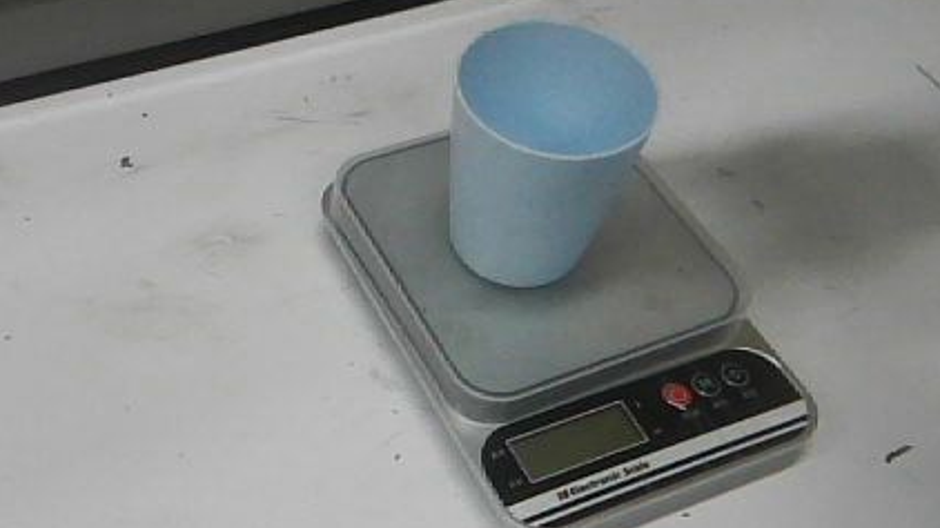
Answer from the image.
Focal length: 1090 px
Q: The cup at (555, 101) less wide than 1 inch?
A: No
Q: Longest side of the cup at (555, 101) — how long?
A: I'd guess 4.0 inches.
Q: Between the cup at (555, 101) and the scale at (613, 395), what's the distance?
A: Approximately 4.7 inches.
